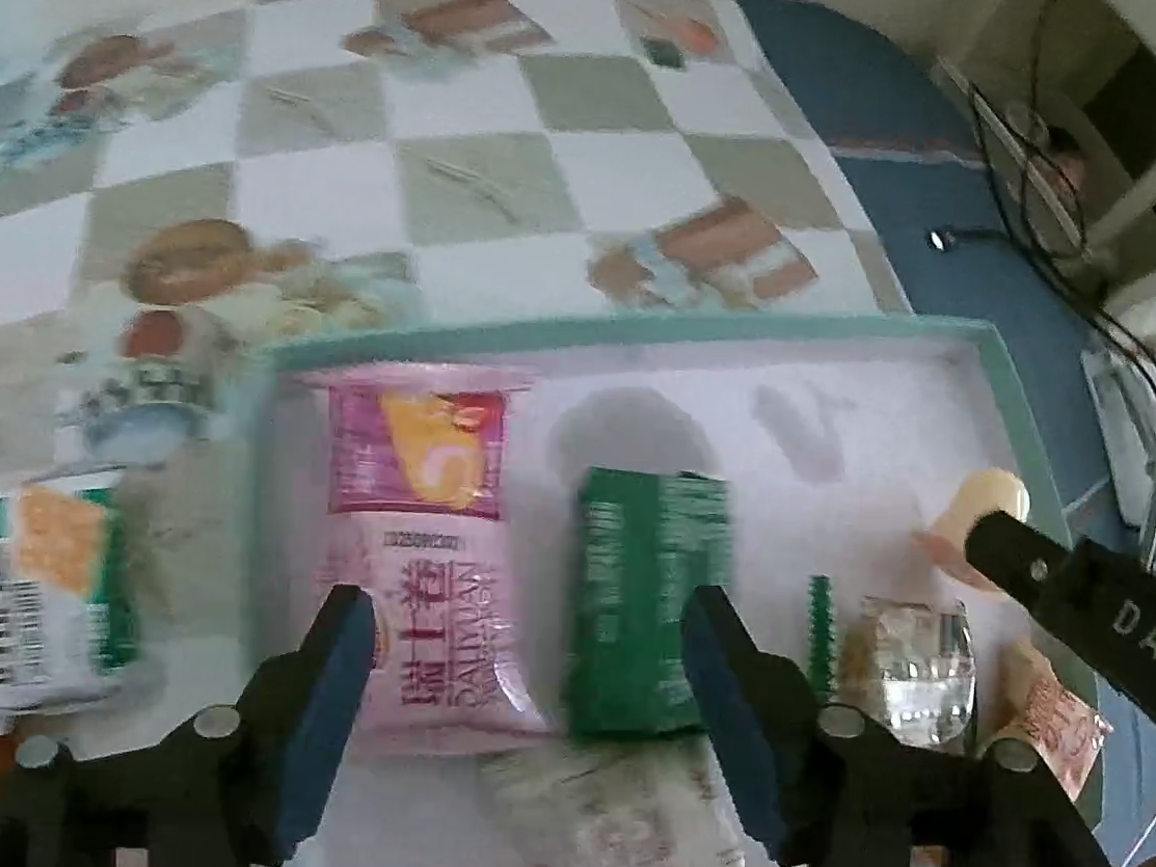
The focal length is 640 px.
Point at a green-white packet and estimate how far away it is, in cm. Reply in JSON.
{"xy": [44, 585], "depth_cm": 13.4}
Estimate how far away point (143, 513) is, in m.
0.171
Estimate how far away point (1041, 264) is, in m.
0.301
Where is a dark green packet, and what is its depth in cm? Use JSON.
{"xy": [646, 600], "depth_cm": 15.8}
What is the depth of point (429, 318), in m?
0.210
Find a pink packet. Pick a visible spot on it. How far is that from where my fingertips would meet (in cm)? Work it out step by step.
Where the fingertips would meet: pixel (522, 601), depth ≈ 13.1 cm
Pink packet: pixel (428, 543), depth ≈ 14.5 cm
Ahead = object depth - fingertip depth = 14.5 - 13.1 = 1.4 cm
Right of the fingertips ≈ -2.2 cm
Down from the fingertips ≈ -1.0 cm
Straight-line distance = sqrt(ahead^2 + right^2 + down^2) = sqrt(1.4^2 + (-2.2)^2 + (-1.0)^2) = 2.8 cm
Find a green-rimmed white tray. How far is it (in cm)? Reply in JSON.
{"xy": [630, 333], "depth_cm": 19.5}
